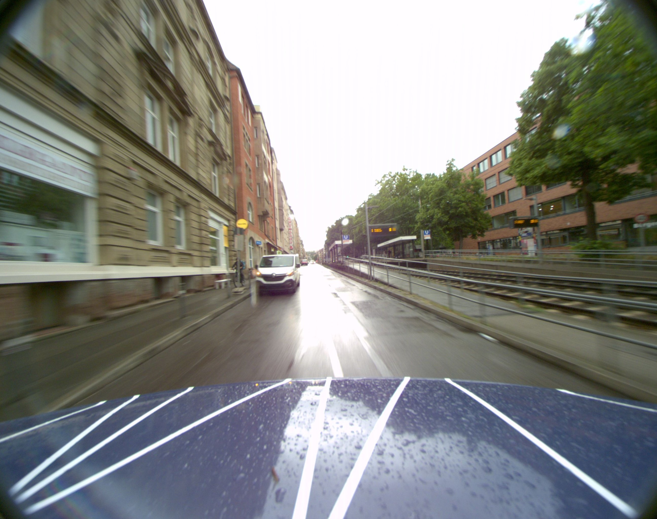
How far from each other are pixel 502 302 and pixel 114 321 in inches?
464

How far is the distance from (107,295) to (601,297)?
15110 mm

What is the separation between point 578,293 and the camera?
863cm

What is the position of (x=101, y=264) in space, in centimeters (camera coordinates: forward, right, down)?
(586, -580, 6)

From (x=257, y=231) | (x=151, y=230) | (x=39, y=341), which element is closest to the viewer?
(x=39, y=341)

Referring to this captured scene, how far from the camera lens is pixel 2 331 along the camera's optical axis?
12.7 ft

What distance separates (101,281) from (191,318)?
2252mm

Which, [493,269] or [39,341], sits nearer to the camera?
[39,341]

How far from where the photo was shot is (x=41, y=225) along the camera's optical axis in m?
5.83

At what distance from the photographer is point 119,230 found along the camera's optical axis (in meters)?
6.43

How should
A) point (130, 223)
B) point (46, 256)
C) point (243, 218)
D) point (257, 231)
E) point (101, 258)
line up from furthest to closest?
1. point (257, 231)
2. point (243, 218)
3. point (130, 223)
4. point (101, 258)
5. point (46, 256)

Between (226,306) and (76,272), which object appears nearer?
(76,272)

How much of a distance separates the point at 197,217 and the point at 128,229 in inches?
184

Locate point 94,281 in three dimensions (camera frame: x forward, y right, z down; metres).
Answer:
(5.63, -5.73, 0.47)

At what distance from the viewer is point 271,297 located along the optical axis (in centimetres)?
1086

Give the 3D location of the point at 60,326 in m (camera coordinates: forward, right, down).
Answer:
(5.19, -6.05, 1.44)

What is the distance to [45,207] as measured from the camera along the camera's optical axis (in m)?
6.03

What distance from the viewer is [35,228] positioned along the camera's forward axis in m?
5.92

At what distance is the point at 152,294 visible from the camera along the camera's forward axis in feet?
26.7

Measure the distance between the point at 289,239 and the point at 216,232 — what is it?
4445 centimetres

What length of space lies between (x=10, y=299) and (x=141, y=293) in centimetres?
315

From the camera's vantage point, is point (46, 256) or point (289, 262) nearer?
point (46, 256)

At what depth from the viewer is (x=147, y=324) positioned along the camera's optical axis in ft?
19.4
